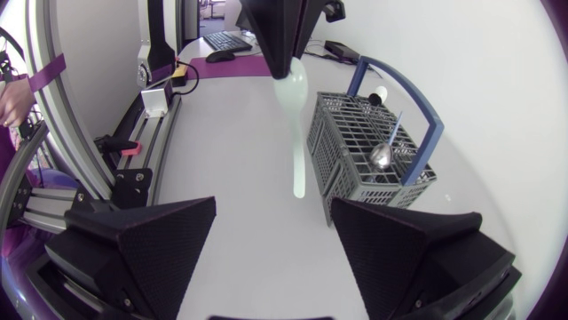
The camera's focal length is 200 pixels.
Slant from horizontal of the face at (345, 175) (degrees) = 85
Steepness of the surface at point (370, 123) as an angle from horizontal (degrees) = 3
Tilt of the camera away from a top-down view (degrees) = 45
